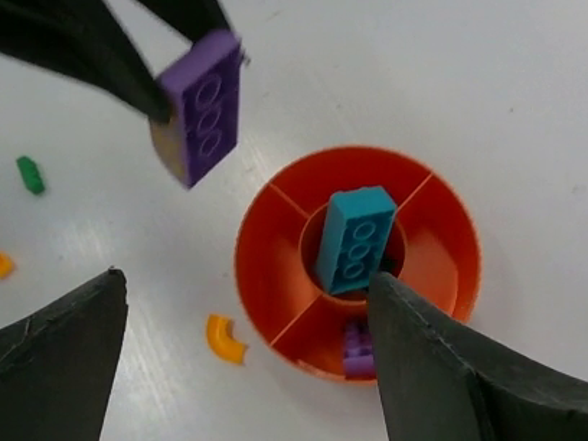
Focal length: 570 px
If this photo were flipped left-to-right, on which side would the orange divided bowl at column 431, row 252 appear, left or right?
A) right
B) left
-> B
Which way should the gripper drift, left or right, to bump into the purple block at column 201, row 82?
A) left
B) right
-> A
